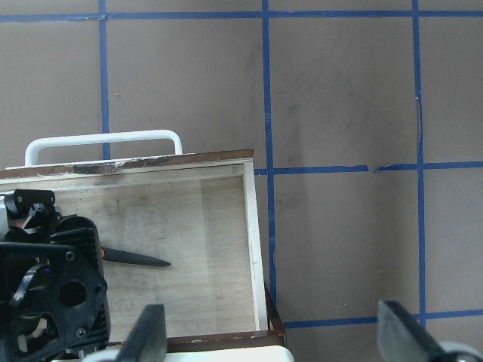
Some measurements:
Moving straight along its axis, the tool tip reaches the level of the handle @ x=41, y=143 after twenty-two centimetres.
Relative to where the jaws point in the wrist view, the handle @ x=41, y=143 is eight centimetres up.
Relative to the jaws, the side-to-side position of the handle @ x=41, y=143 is twenty-three centimetres left.
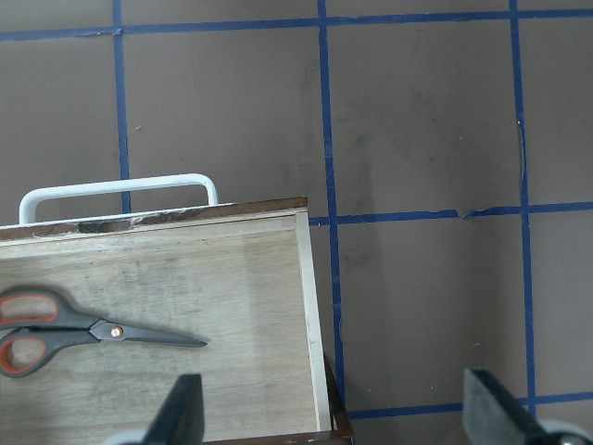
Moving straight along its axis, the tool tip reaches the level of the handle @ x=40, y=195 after twenty-one centimetres.
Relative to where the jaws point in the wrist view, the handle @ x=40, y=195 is six centimetres up.
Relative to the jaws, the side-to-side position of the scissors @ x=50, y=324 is twenty-three centimetres left.
